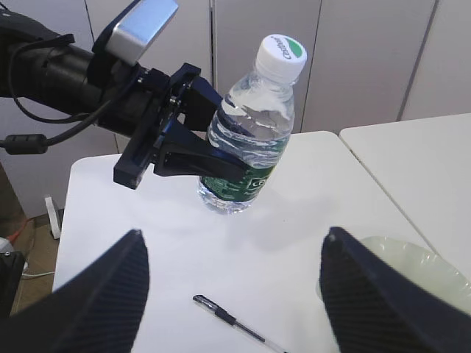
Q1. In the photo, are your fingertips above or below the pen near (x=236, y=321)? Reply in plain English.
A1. The fingertips appear above the pen near (x=236, y=321) in the photo.

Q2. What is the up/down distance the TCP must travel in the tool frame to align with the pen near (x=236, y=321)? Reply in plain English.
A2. Seen from the wrist camera, the pen near (x=236, y=321) sits off the gripper axis vertically, at 33.4 centimetres down.

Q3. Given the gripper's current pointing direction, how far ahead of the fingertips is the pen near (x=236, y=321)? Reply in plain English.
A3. The remaining forward travel before the fingers are even with the pen near (x=236, y=321) is 26.5 centimetres.

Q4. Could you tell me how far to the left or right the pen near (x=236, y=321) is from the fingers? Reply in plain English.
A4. The arm's lateral step to align the jaws with the pen near (x=236, y=321) is 0.8 centimetres to the right.

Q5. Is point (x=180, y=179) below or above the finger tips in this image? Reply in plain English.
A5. In the image, point (x=180, y=179) is above the finger tips.

